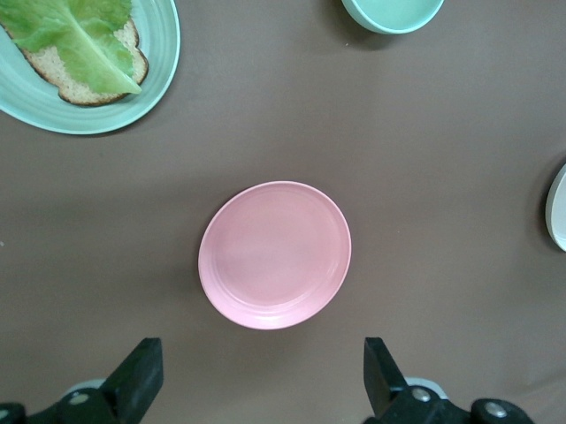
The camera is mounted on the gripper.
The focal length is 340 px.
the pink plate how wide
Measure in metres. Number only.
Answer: 0.196
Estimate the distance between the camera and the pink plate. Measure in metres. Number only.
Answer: 0.453
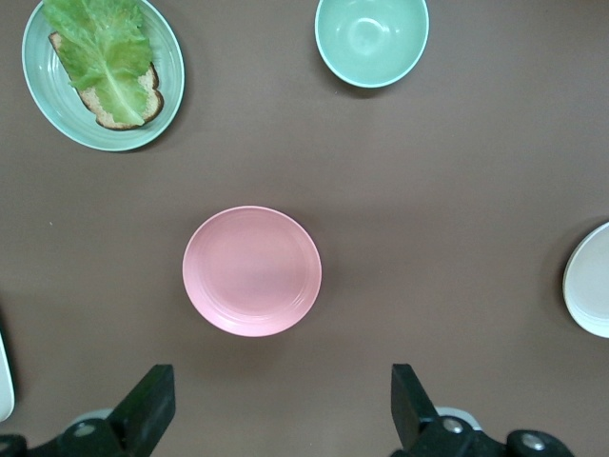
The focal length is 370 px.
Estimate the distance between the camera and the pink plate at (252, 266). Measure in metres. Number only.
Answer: 0.548
